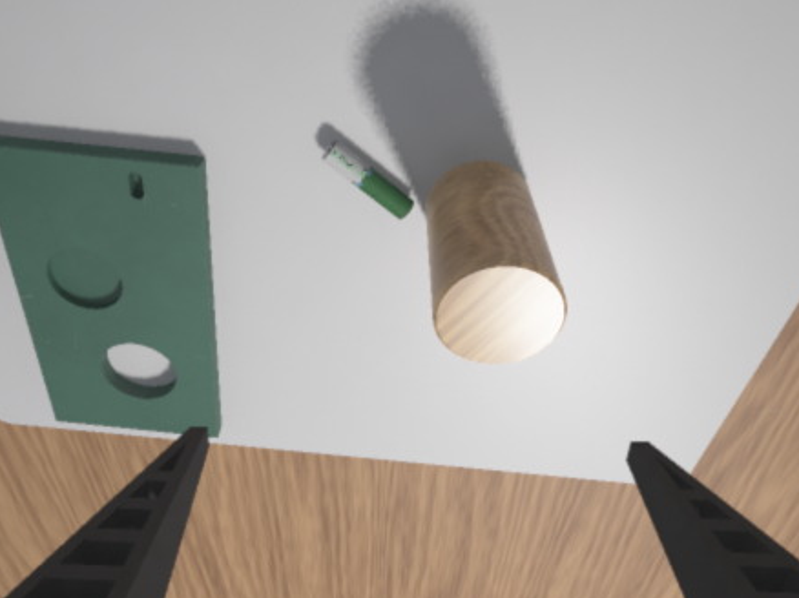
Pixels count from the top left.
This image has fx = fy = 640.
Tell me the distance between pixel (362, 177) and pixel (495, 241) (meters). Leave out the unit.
0.073
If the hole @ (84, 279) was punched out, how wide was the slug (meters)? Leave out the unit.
0.037
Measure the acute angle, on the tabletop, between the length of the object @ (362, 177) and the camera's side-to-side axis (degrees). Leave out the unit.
42
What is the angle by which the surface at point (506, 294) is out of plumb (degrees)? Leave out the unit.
90
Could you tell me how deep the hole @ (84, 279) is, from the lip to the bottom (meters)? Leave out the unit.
0.005
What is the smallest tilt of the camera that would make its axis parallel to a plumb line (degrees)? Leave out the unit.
37
